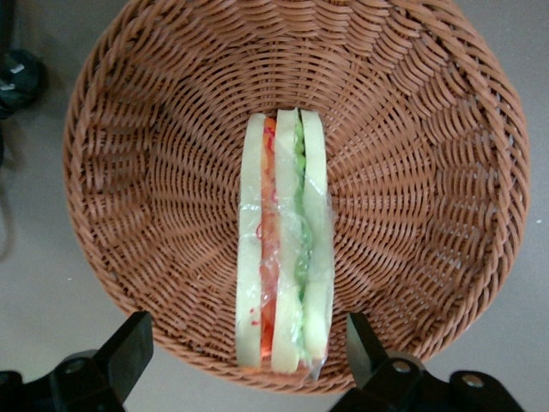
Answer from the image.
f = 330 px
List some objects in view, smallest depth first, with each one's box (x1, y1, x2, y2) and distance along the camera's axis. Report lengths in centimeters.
wrapped sandwich: [236, 109, 334, 377]; 16.6 cm
brown wicker basket: [64, 0, 529, 393]; 22.2 cm

